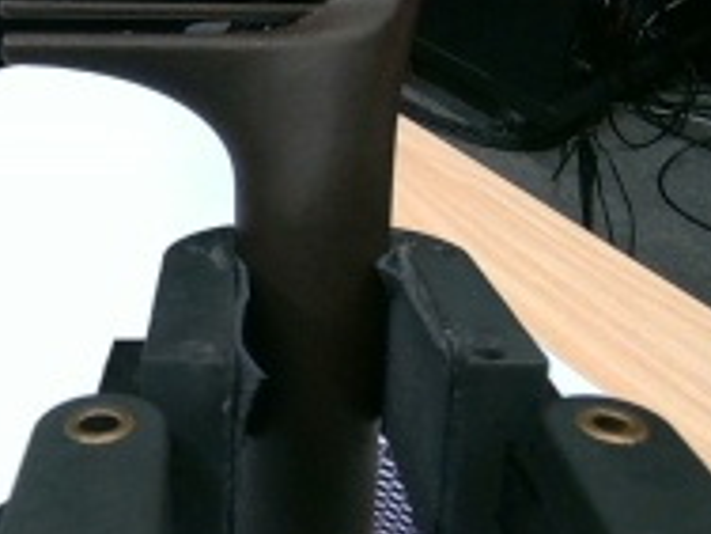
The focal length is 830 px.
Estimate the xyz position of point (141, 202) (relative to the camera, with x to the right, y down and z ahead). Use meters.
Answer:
(-0.093, -0.028, 0.346)

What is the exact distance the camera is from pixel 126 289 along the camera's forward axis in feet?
1.00

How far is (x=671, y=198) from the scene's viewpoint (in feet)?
5.10

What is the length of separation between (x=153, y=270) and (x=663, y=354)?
204 mm

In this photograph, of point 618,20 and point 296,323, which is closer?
point 296,323

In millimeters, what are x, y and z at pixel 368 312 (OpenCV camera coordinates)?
(1, 5, 95)

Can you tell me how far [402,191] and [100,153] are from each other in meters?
0.14

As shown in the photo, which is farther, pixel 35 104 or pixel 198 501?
pixel 35 104

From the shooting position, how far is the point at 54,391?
0.27 meters

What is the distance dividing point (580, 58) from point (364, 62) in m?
1.62

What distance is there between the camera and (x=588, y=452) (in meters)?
0.07

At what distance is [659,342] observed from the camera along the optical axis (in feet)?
1.15

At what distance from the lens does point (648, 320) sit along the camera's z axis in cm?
36.0

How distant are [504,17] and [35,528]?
1.63 metres

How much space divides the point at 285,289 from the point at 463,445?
0.03 m

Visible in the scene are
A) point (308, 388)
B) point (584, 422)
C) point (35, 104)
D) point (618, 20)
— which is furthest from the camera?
point (618, 20)

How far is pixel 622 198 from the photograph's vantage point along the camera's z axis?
60.59 inches

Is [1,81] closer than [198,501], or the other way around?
[198,501]

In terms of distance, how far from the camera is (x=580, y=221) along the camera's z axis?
1481mm

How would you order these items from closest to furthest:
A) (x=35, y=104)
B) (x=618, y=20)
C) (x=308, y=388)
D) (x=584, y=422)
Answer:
(x=584, y=422) < (x=308, y=388) < (x=35, y=104) < (x=618, y=20)

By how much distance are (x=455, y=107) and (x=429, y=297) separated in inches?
67.18

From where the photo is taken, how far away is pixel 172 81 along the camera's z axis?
85 mm

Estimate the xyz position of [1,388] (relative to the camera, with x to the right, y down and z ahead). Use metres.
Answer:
(-0.119, 0.041, 0.263)
